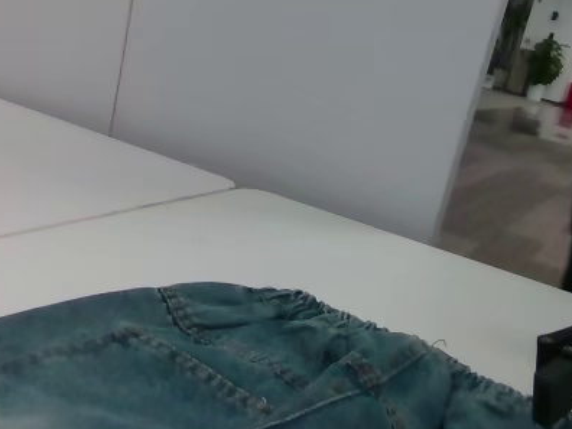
Give the depth of pixel (358,302) relative to the camera. A rough figure will do. -> 60 centimeters
Which is at a greater distance from the camera, pixel (309,13) or pixel (280,338)? -> pixel (309,13)
Depth estimate for the waistband near (296,308), please. A rough figure will do. -> 52 centimeters
How far from the waistband near (296,308) is pixel (280,338)? A rough figure will do. -> 4 centimeters
At what distance from the camera does pixel (337,377) appear? A rough figure will do. -> 40 centimeters
How far away from the viewer does pixel (451,390) sit? A rough figure will do. -> 45 centimeters
What's the range from the camera to pixel (266,175)? A rough figure will do. -> 91 centimeters
